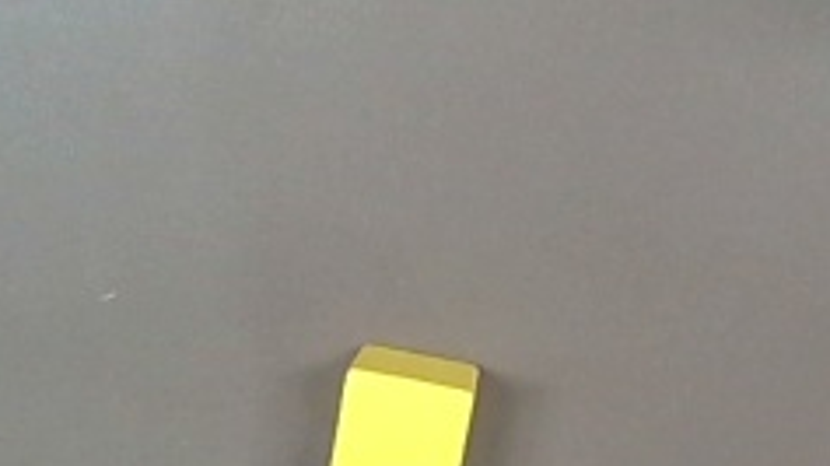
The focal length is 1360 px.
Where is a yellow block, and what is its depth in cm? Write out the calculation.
Pixel: (407, 404)
Edges: (341, 416), (465, 439)
Size in the image = √((465 − 341)² + (439 − 416)²) = 126 px
Physical size ≈ 4.8 cm
Depth = focal length × physical size / size in the image = 1360 × 4.8 / 126 = 51.8 cm
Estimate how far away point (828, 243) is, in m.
0.559
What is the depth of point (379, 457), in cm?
52.5
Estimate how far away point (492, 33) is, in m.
0.543
